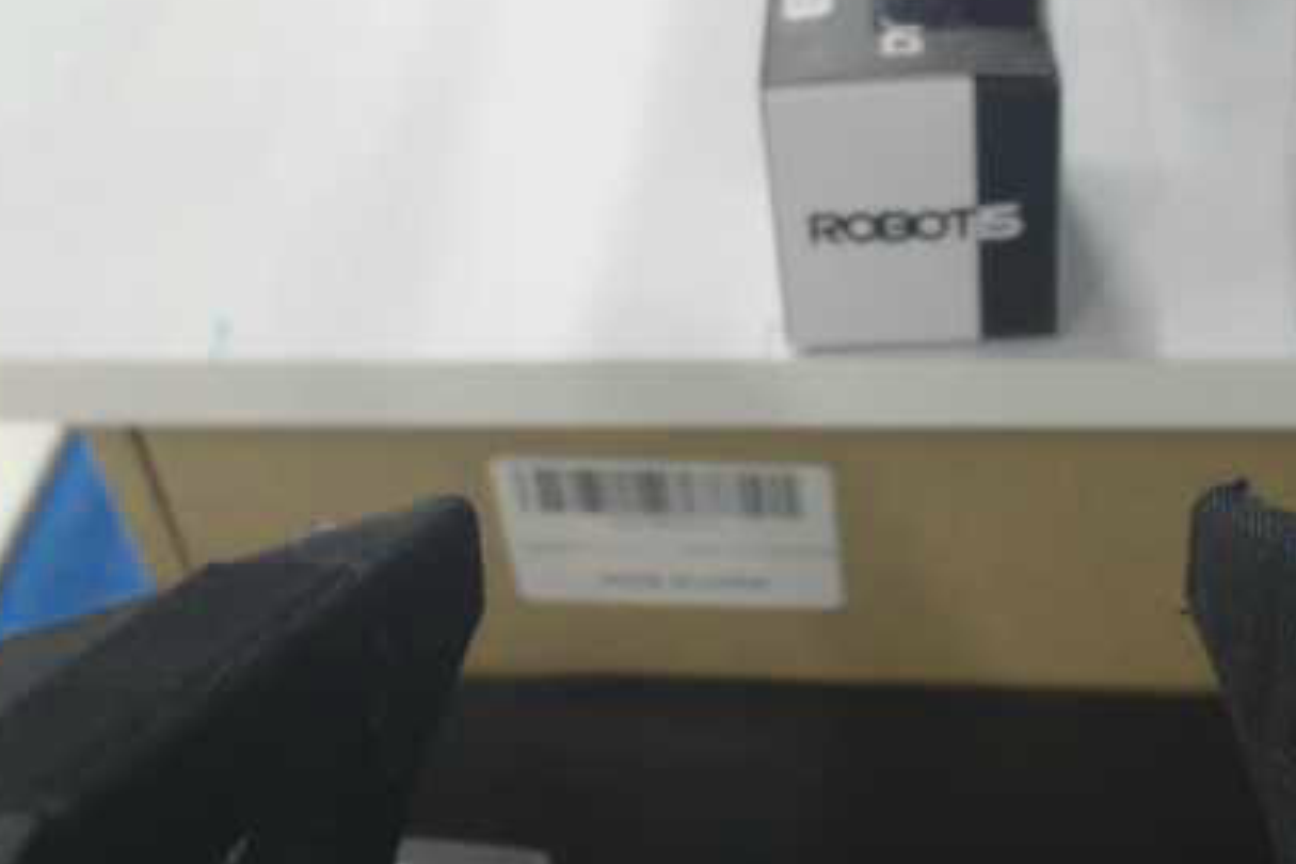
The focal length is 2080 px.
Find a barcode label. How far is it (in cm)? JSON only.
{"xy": [667, 529], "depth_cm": 42.6}
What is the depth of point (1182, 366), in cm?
35.8
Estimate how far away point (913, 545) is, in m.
0.422
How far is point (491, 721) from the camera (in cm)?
45.0
